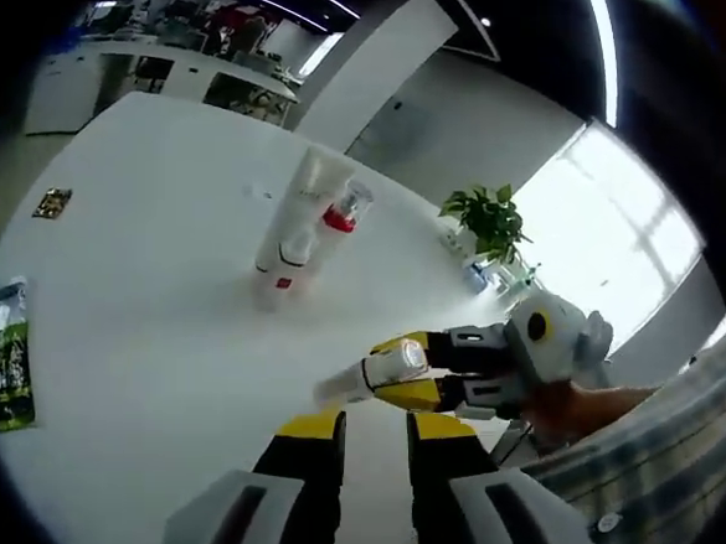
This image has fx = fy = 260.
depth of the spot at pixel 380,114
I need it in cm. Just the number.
313.1

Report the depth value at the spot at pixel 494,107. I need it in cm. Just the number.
216.1

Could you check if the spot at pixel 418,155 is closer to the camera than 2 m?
Nope.

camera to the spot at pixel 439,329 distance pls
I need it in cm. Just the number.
52.4

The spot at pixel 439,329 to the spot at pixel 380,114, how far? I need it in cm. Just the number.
347.1

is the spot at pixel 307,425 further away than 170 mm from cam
Nope.

